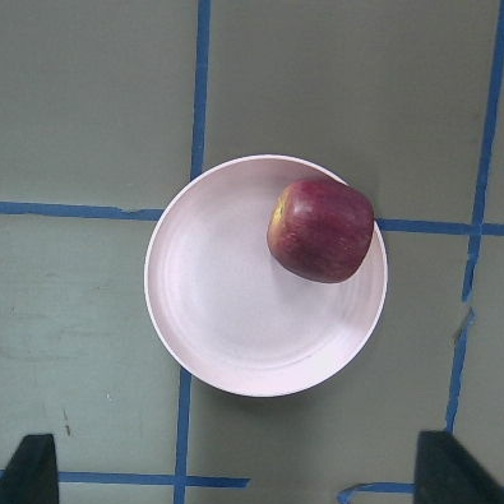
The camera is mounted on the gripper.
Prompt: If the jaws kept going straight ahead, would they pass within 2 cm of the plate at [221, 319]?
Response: no

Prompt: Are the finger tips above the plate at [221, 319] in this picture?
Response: no

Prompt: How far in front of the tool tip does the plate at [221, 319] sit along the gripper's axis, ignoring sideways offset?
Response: 13.7 in

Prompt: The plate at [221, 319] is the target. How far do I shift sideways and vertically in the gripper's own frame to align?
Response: 0.2 in right; 1.8 in down

